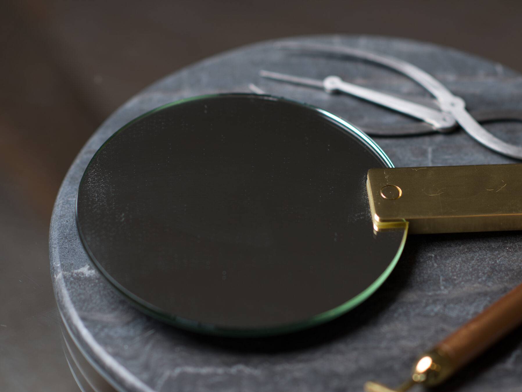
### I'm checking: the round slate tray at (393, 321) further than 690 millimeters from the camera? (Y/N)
N.

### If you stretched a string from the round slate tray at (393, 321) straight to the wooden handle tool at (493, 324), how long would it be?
50 millimeters.

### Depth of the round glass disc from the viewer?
496 millimeters.

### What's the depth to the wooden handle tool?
451 millimeters.

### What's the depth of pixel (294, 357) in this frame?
459 millimeters.

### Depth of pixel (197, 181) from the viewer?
514 millimeters.

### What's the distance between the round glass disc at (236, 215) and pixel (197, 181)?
33 millimeters.

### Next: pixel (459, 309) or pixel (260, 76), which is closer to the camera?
Pixel (459, 309).

